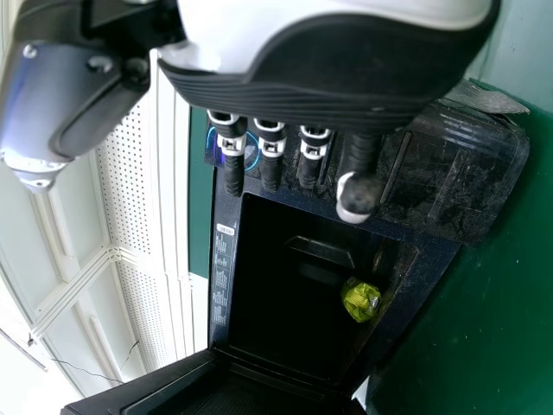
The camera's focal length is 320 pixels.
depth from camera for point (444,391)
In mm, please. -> Estimated at 255 millimetres.
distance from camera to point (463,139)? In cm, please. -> 19.9 centimetres from the camera.
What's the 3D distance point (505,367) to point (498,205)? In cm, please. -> It's about 11.8 centimetres.
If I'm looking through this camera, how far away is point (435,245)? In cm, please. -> Somewhere near 27.5 centimetres.
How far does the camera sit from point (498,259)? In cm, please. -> The camera is 22.7 centimetres from point (498,259).
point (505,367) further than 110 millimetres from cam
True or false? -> true
